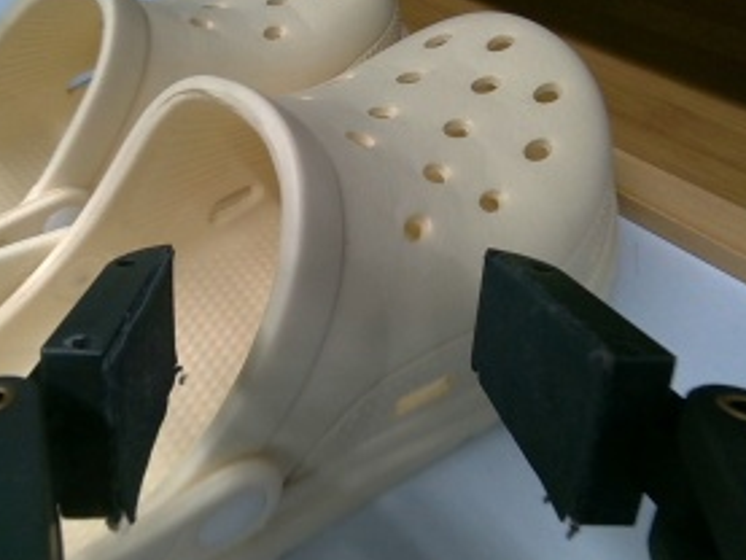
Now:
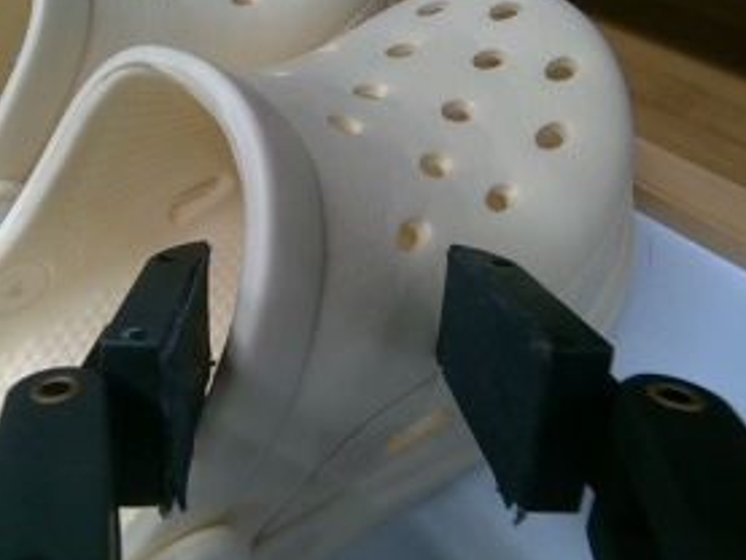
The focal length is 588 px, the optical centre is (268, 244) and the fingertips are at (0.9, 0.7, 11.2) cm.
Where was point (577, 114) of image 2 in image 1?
[561, 131]
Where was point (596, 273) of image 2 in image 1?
[578, 268]
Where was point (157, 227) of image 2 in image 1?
[199, 228]
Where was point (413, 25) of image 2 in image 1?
[420, 56]
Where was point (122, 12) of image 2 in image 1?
[173, 47]
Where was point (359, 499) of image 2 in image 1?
[373, 455]
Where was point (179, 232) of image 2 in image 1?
[216, 233]
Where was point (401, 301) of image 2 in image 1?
[407, 281]
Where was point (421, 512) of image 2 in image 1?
[430, 478]
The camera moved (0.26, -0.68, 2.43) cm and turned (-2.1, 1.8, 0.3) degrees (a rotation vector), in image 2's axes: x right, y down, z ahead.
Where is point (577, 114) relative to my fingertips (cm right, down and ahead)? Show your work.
Same point in image 1: (561, 131)
Lens distortion: small
Without the rotation = (561, 131) rotated by (2.1, -1.8, -0.3) degrees = (540, 109)
Disparity in x = 540 - 577 = -37 px
Pixels from centre = 540 - 268 = 272 px
Depth = (focal length · move right - pixels from centre · move ahead) / disparity = (588 · 0.26 - 272 · 2.43) / (-37) = (152.88 - 660.96) / (-37) = -508.08 / (-37) = 13.7 cm
Right of the camera = (x - centre x) · depth / focal length = (577 - 268) · 13.7 / 588 = 7.2 cm
Down from the camera = (y - centre y) · depth / focal length = (114 - 244) · 13.7 / 588 = -3.0 cm
Offset = (right, down, depth) - fingertips = (7.2, -3.0, 13.7) - (0.9, 0.7, 11.2) = (6.3, -3.7, 2.5) cm
Between the fingers? no
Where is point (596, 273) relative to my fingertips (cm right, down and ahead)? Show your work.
Same point in image 1: (578, 268)
Lens distortion: small
Without the rotation = (578, 268) rotated by (2.1, -1.8, -0.3) degrees = (555, 245)
Disparity in x = 555 - 596 = -41 px
Pixels from centre = 555 - 268 = 287 px
Depth = (focal length · move right - pixels from centre · move ahead) / disparity = (588 · 0.26 - 287 · 2.43) / (-41) = (152.88 - 697.41) / (-41) = -544.53 / (-41) = 13.3 cm
Right of the camera = (x - centre x) · depth / focal length = (596 - 268) · 13.3 / 588 = 7.4 cm
Down from the camera = (y - centre y) · depth / focal length = (273 - 244) · 13.3 / 588 = 0.7 cm
Offset = (right, down, depth) - fingertips = (7.4, 0.7, 13.3) - (0.9, 0.7, 11.2) = (6.5, 0.0, 2.1) cm
Between the fingers? no
